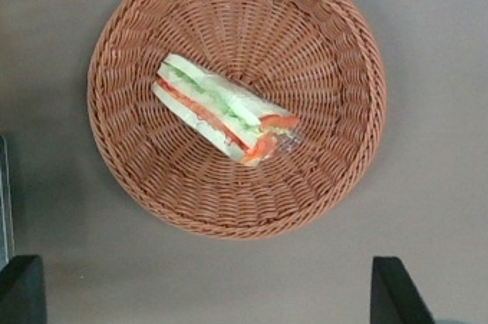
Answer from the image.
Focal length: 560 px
1. The round reddish-brown basket at x=323, y=23 would fall on which page of a book spread, left or right, if the image is printed as-is?
Right
2. If this photo were rotated 180 degrees, would the round reddish-brown basket at x=323, y=23 end up left of centre?
Yes
